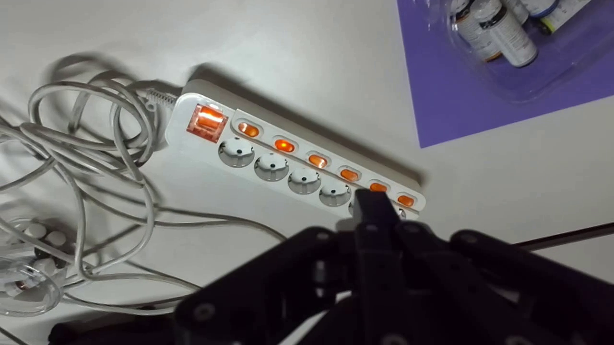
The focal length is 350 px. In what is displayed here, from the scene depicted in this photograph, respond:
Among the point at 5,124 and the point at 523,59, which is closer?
the point at 523,59

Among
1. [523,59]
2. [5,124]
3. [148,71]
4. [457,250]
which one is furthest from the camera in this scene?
[5,124]

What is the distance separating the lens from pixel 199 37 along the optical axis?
0.346m

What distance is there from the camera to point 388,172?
430 millimetres

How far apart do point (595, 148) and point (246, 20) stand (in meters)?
0.452

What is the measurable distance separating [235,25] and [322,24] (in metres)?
0.085

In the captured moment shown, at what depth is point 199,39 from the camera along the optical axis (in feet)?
1.138

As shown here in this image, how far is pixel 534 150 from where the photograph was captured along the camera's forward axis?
17.54 inches

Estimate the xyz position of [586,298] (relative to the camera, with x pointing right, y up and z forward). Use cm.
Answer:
(7.3, -3.3, 9.3)

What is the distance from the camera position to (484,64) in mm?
361

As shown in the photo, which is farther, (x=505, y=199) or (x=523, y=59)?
(x=505, y=199)

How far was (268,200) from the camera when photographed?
0.472 meters

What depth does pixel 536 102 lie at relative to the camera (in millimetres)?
403

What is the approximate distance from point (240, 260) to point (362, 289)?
0.483 meters

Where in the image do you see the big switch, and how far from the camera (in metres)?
(207, 122), 0.359 metres

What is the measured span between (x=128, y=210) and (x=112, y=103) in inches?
6.15

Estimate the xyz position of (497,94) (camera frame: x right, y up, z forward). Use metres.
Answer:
(0.208, 0.088, 0.388)

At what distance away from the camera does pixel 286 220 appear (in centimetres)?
49.7
